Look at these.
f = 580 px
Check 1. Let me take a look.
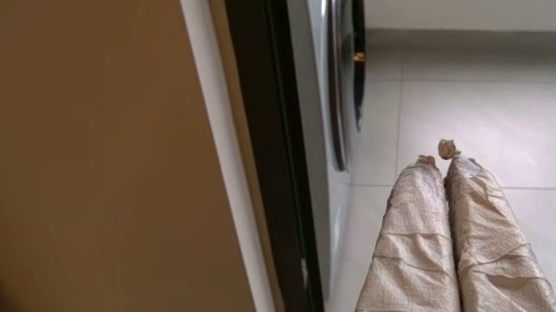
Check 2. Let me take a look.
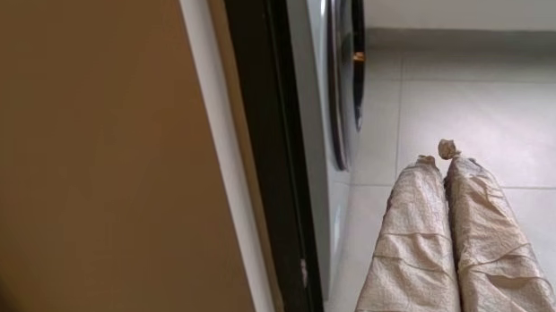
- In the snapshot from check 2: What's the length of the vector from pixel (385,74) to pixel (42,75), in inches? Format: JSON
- {"estimate_in": 64.6}
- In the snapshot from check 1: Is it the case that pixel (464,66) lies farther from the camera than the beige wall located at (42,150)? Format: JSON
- {"estimate": true}
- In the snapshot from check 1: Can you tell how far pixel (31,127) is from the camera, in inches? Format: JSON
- {"estimate_in": 20.6}
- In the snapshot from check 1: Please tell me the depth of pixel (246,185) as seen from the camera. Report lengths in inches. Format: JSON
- {"estimate_in": 24.4}
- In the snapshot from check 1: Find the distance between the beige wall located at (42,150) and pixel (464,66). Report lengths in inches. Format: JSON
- {"estimate_in": 68.1}
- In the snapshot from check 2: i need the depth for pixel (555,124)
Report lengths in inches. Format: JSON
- {"estimate_in": 65.7}
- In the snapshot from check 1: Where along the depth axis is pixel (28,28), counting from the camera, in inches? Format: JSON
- {"estimate_in": 18.5}
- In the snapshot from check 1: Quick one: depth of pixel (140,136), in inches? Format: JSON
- {"estimate_in": 20.1}
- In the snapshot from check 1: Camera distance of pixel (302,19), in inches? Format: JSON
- {"estimate_in": 33.7}
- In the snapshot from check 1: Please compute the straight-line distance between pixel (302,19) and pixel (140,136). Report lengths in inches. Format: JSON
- {"estimate_in": 16.4}
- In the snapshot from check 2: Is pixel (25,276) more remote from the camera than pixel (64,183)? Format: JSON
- {"estimate": true}
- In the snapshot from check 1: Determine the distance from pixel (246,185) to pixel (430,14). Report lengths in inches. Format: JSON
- {"estimate_in": 65.4}
